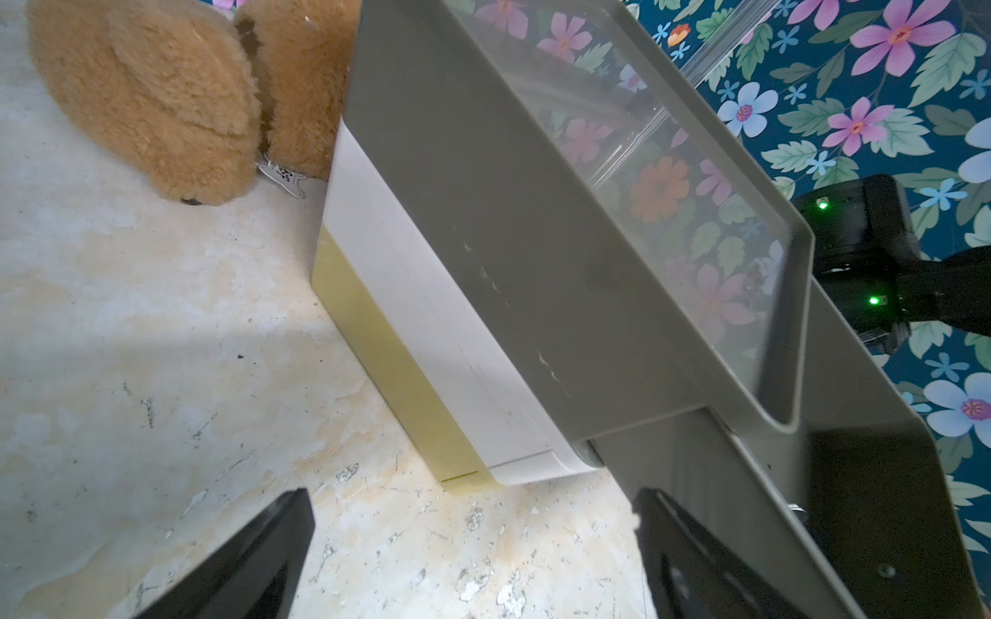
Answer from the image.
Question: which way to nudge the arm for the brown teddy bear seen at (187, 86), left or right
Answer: left

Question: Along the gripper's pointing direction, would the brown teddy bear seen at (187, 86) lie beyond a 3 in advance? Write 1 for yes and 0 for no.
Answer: 1

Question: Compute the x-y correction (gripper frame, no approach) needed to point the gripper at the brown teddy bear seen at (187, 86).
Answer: left 6.2 in, then up 4.2 in

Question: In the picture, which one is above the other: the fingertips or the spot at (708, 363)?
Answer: the spot at (708, 363)

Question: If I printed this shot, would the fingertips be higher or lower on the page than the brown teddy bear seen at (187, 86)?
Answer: lower

